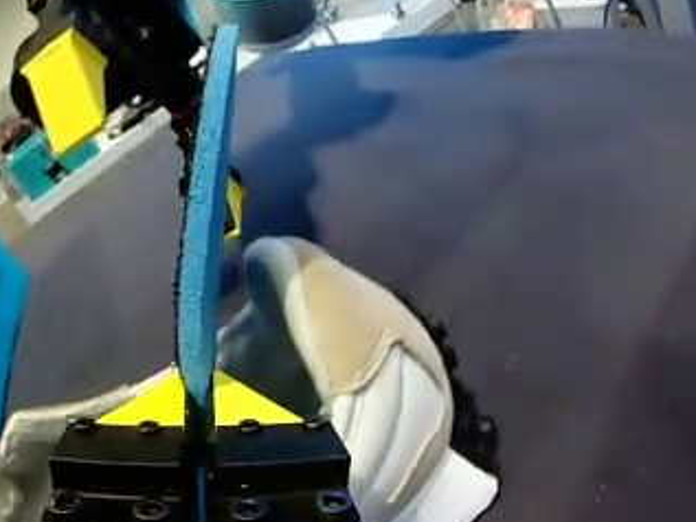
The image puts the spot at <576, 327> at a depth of 0.194 m.
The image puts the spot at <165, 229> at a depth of 0.475 m.
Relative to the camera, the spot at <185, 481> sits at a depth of 0.079 m.
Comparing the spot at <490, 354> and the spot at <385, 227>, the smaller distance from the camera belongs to the spot at <490, 354>.
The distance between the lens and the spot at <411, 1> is 3.006 m.
